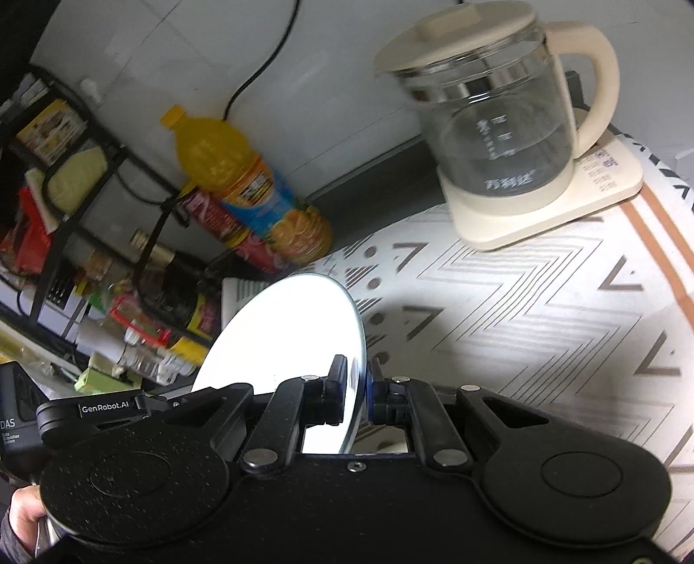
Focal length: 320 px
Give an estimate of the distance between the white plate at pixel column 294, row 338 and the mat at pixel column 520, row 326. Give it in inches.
7.3 inches.
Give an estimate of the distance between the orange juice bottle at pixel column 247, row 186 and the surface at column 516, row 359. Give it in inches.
13.0 inches.
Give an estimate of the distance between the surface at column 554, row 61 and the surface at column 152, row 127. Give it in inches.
18.5 inches.
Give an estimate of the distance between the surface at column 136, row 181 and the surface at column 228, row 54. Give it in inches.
9.4 inches.
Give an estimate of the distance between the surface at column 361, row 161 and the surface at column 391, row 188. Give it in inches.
2.4 inches.
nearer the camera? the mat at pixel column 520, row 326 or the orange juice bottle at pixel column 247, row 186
The mat.
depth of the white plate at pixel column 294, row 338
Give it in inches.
7.9 inches.
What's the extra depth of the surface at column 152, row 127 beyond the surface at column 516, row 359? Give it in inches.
4.0 inches.
